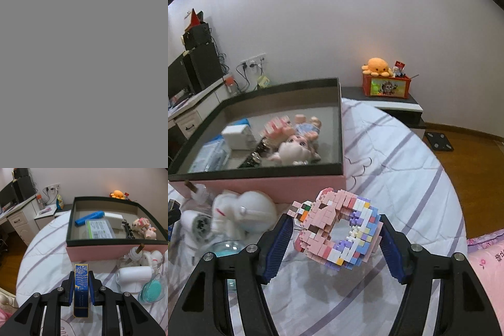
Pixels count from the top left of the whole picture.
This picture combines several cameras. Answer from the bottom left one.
Is the blue box at pixel 81,290 nearer the camera than the pink bin at pixel 108,253 is? Return a boolean.
true
Of the spot at pixel 60,206 and the spot at pixel 121,289, which has the smaller depth?
the spot at pixel 121,289
Tell me the distance between the spot at pixel 121,289 and the pink bin at pixel 108,253. Give it in centimetres. Round it. Spell it out.
seven centimetres
Let me know the depth of the spot at pixel 52,261. Give it in centimetres. Round it. Spell it out.
sixteen centimetres
What's the straight distance from the spot at pixel 52,276 over to the blue box at pixel 81,290, in centimetres? Round it. Spell it out.
seven centimetres
